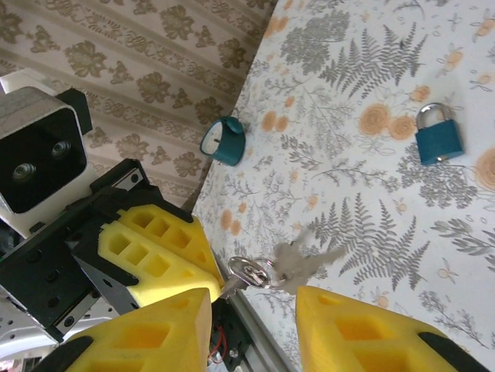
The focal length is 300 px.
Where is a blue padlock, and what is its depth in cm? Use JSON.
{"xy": [438, 136], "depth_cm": 28.9}
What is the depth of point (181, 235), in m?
0.16
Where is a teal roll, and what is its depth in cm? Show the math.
Location: (224, 139)
Endpoints: (217, 160), (234, 117)
Apparent span = √((234 − 217)² + (160 − 117)²) = 46 px
Physical span ≈ 8.8 cm
Depth = focal length × physical span / apparent span = 300 × 8.8 / 46 = 57.4 cm
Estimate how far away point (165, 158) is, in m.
0.72
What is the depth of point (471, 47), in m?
0.30
